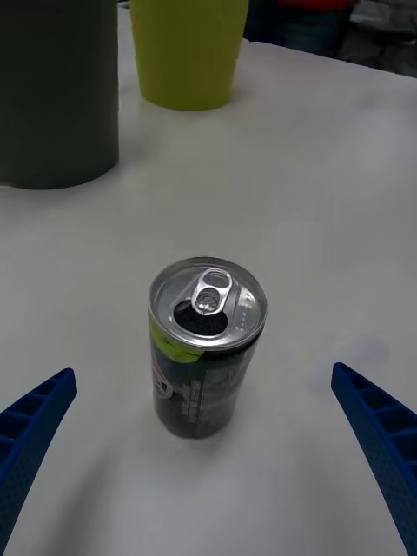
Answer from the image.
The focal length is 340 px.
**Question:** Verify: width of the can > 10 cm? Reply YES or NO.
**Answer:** NO

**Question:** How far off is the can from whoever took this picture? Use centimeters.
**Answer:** 13.5 cm

